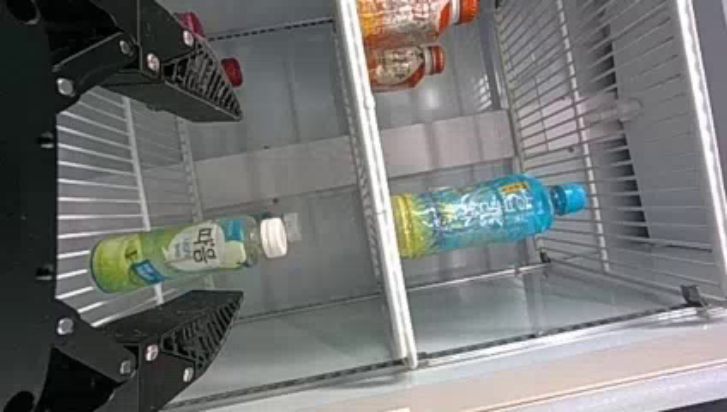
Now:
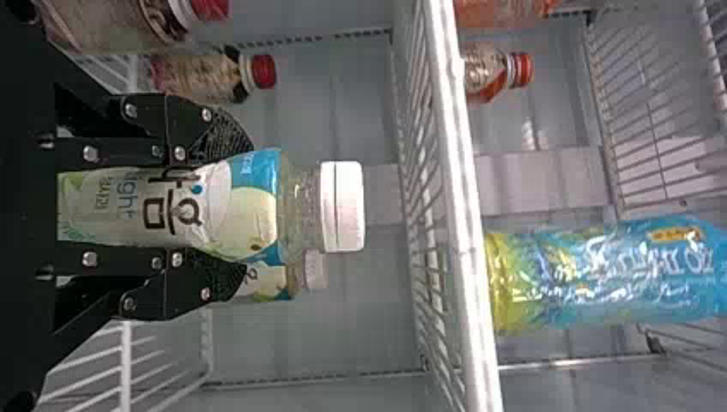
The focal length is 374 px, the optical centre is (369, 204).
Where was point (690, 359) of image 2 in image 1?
[563, 264]
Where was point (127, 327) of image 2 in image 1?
[157, 284]
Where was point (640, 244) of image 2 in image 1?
[493, 196]
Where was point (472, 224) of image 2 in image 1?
[383, 196]
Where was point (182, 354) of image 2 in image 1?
hidden
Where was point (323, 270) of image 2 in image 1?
[297, 227]
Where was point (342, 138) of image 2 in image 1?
[300, 116]
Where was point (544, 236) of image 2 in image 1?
[437, 195]
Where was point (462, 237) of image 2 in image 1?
[377, 204]
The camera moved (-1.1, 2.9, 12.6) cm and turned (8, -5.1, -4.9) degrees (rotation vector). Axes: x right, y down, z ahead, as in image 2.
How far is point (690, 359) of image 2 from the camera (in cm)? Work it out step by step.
Same point in image 1: (563, 264)
Lens distortion: small
Without the rotation = (563, 264) rotated by (-8, 5.1, 4.9) degrees = (607, 344)
Disparity in x = 607 - 690 = -83 px
Pixels from centre = 607 - 369 = 238 px
Depth = (focal length * move right - pixels from centre * move ahead) / disparity = (374 * (-1.1) - 238 * 12.6) / (-83) = (-411.4 - 2998.8) / (-83) = -3410.2 / (-83) = 41.1 cm
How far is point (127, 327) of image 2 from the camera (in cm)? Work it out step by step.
Same point in image 1: (157, 284)
Lens distortion: small
Without the rotation = (157, 284) rotated by (-8, 5.1, 4.9) degrees = (184, 318)
Disparity in x = 184 - 127 = 57 px
Pixels from centre = 184 - 369 = -185 px
Depth = (focal length * move right - pixels from centre * move ahead) / disparity = (374 * (-1.1) - (-185) * 12.6) / 57 = (-411.4 - (-2331)) / 57 = 1919.6 / 57 = 33.7 cm
